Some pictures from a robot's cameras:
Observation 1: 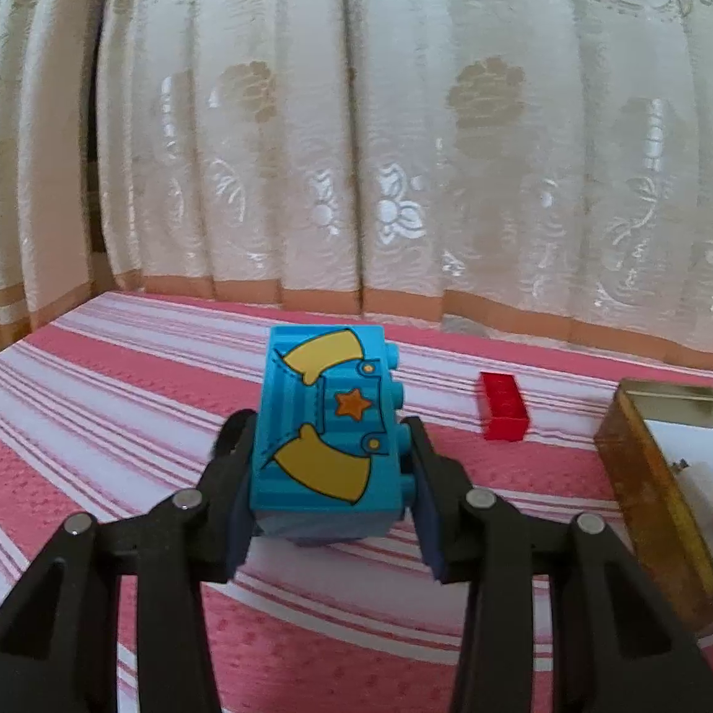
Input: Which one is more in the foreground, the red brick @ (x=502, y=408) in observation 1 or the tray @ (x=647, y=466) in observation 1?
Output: The tray
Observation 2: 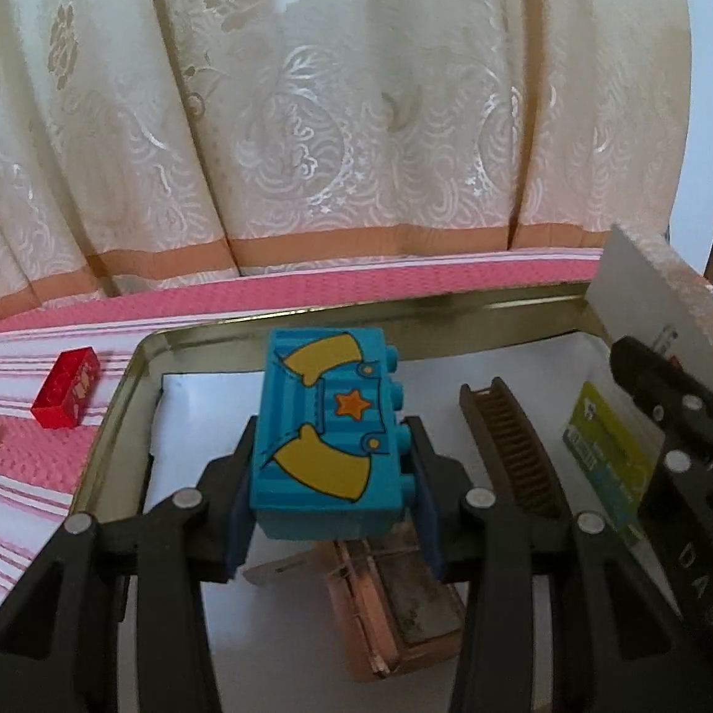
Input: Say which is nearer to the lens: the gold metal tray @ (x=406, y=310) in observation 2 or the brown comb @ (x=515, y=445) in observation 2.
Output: The brown comb
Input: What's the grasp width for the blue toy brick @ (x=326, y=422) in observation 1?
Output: 4.2 cm
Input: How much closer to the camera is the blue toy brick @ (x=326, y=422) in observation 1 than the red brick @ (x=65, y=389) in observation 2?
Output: 10.5 cm
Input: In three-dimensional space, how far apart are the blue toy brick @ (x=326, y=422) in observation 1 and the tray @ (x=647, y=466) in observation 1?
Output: 20.7 cm
